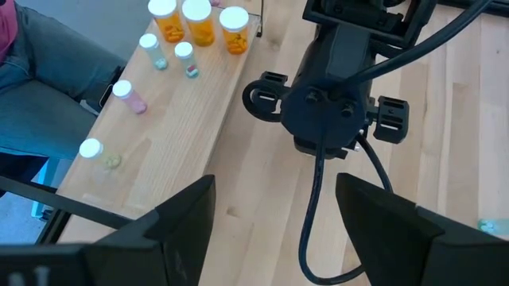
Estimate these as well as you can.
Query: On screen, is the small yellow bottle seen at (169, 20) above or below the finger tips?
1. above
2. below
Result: 1
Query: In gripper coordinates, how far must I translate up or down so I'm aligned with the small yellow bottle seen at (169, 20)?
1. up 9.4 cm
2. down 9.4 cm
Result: 1
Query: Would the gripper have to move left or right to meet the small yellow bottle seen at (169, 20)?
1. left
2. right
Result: 1
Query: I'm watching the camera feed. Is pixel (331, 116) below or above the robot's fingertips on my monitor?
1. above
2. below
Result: 1
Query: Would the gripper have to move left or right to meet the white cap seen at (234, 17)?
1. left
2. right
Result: 1
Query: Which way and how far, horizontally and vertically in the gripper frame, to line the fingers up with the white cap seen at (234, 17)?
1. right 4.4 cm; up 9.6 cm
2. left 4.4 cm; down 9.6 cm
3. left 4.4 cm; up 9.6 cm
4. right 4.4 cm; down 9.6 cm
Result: 3
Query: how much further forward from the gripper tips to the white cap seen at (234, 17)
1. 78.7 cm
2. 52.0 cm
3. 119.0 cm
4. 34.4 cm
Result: 4
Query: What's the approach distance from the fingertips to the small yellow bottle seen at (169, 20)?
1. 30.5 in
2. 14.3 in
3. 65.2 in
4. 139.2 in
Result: 2
